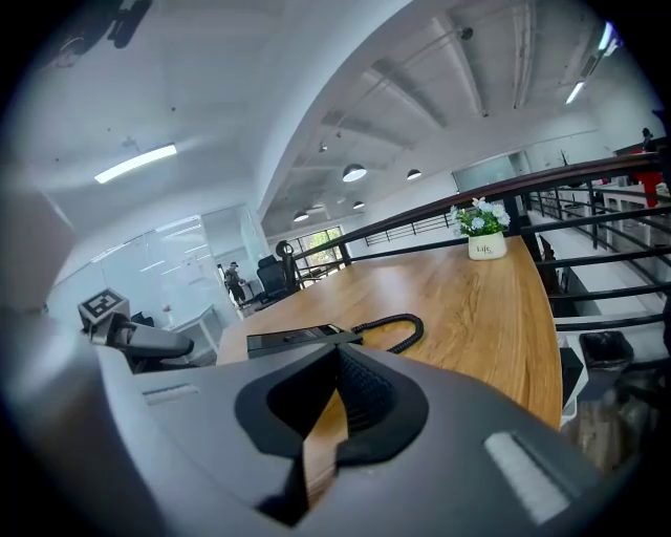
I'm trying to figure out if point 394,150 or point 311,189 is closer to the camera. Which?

point 394,150

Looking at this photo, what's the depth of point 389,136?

about 370.2 centimeters

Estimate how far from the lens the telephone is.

about 24.4 centimeters

